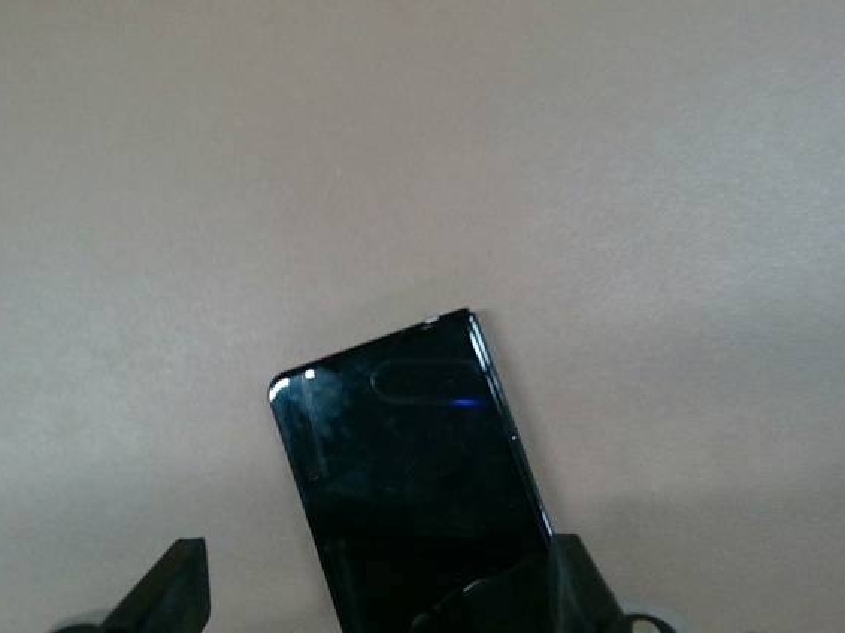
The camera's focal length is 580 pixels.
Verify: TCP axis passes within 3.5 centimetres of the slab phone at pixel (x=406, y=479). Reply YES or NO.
YES.
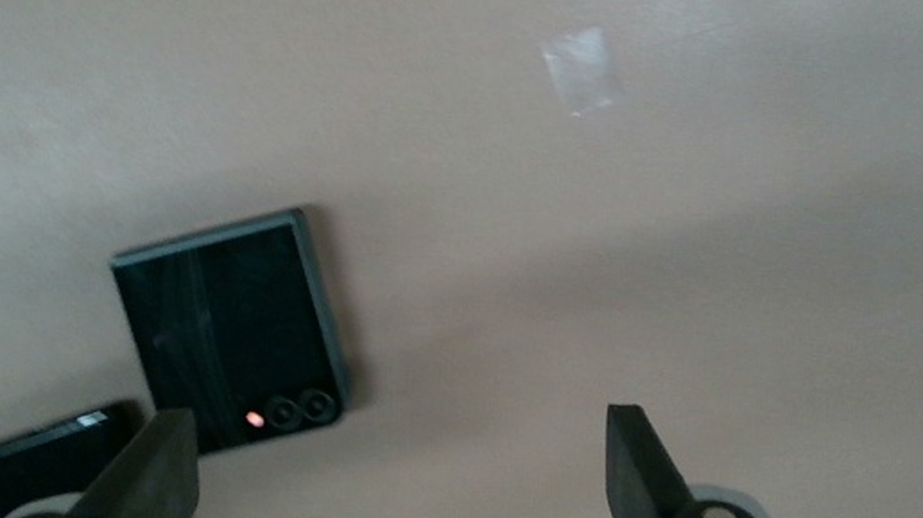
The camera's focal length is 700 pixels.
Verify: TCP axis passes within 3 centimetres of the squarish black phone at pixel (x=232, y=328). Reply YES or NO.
NO.
